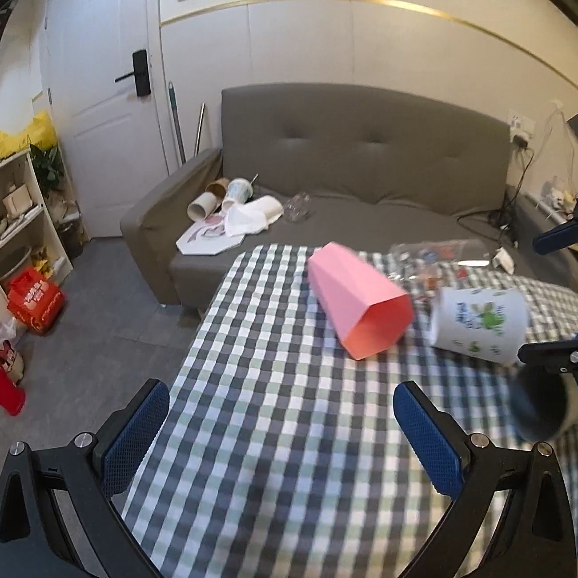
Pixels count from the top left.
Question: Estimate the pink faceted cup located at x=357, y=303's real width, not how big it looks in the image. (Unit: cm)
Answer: Roughly 6 centimeters.

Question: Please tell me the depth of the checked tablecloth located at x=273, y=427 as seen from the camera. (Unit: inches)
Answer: The checked tablecloth located at x=273, y=427 sits about 7 inches away.

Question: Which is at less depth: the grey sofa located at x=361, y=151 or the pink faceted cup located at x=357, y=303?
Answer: The pink faceted cup, I think.

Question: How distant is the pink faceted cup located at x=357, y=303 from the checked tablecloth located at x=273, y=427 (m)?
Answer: Just about 0.11 meters.

